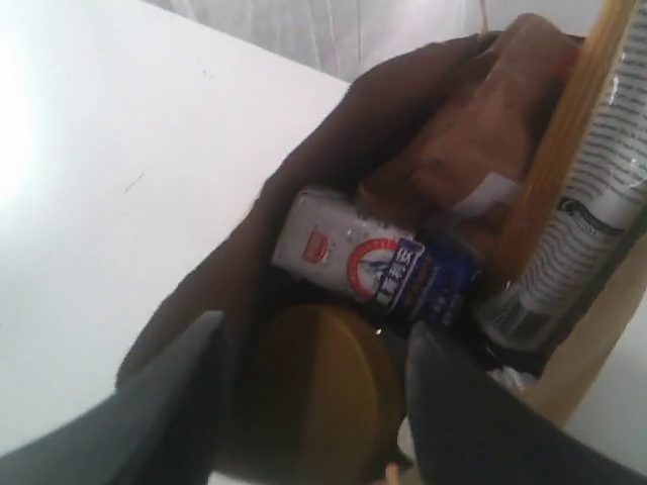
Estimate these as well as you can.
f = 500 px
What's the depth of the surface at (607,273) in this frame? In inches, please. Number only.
8.8
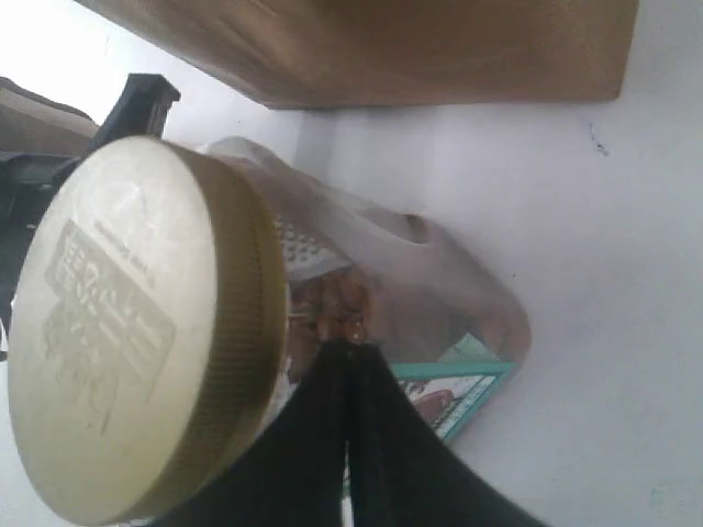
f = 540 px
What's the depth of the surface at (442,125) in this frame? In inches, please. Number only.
10.5
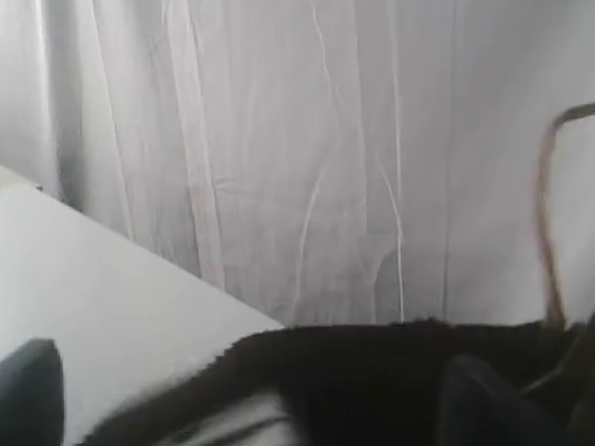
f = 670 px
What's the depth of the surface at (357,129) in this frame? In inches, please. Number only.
27.2
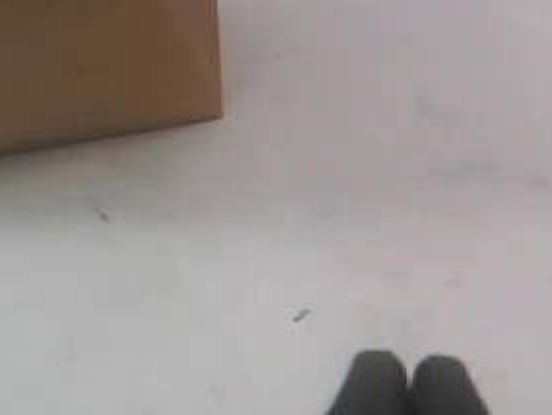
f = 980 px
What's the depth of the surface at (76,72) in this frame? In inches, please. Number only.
16.2
